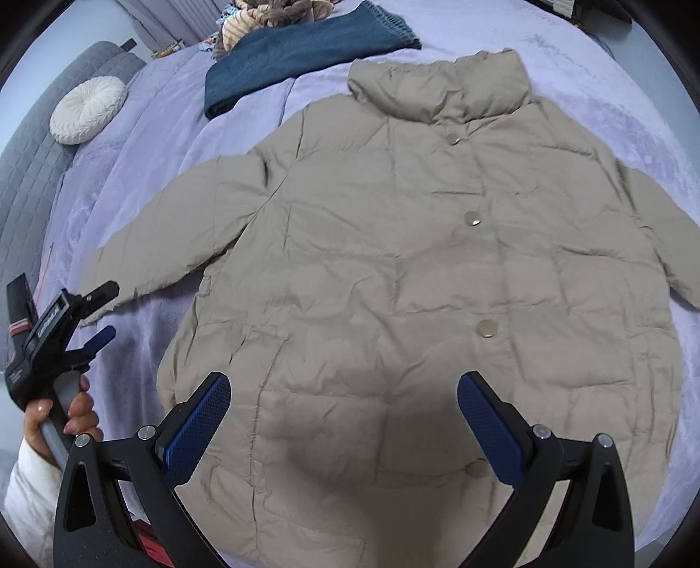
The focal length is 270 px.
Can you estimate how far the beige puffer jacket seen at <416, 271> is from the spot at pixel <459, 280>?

38 millimeters

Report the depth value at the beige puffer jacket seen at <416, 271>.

221 millimeters

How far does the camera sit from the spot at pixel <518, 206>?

197 millimeters

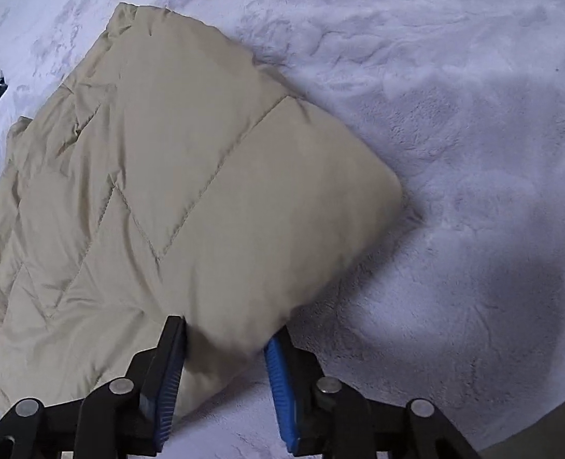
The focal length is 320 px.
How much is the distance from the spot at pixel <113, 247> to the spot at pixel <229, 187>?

73 millimeters

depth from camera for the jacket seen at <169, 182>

132 millimeters

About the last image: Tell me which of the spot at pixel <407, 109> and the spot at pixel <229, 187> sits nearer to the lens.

The spot at pixel <229, 187>

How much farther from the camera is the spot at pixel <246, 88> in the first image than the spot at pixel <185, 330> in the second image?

245 millimeters

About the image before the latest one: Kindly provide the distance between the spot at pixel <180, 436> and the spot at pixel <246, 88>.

536 millimeters

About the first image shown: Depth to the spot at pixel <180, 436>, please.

65 millimeters

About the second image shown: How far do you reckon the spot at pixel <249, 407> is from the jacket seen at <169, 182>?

116 millimeters

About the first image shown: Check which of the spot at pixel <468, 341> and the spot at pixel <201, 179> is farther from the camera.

The spot at pixel <201, 179>

